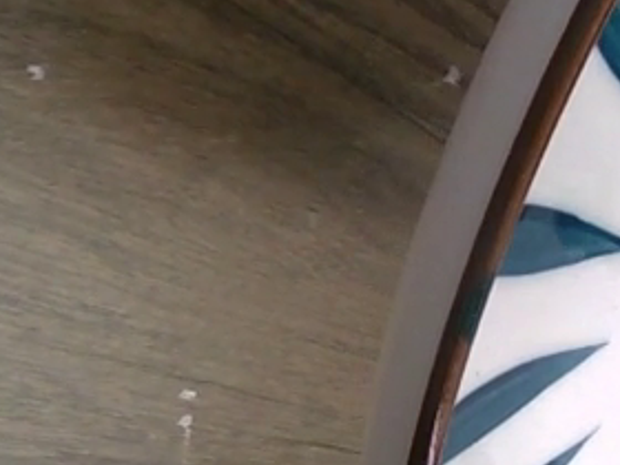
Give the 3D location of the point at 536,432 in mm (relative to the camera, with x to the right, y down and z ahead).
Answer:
(30, 26, 110)

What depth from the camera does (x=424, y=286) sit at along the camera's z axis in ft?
0.23

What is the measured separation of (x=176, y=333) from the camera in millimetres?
215

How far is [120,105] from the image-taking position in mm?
185

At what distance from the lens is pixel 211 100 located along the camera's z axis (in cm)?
19.6

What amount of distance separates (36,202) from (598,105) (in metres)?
0.12

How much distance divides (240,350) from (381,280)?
4.7 centimetres

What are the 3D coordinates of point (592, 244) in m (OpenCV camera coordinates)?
(0.034, 0.001, 0.104)

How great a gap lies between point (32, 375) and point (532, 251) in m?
0.14

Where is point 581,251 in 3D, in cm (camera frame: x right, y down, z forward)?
(3.3, 0.2, 10.3)

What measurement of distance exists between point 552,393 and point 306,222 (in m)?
0.12

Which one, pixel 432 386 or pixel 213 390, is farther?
pixel 213 390

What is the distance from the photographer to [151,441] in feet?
0.74

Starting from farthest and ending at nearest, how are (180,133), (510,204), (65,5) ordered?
(180,133), (65,5), (510,204)

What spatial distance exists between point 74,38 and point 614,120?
114 mm

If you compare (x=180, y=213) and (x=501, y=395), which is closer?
(x=501, y=395)

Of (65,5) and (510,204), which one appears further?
(65,5)

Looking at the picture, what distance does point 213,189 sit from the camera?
0.21 metres

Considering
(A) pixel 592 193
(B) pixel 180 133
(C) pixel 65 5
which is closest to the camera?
(A) pixel 592 193

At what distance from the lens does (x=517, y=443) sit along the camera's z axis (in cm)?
10.8

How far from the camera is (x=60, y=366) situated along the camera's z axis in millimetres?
201

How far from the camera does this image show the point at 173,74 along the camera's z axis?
18.9 centimetres
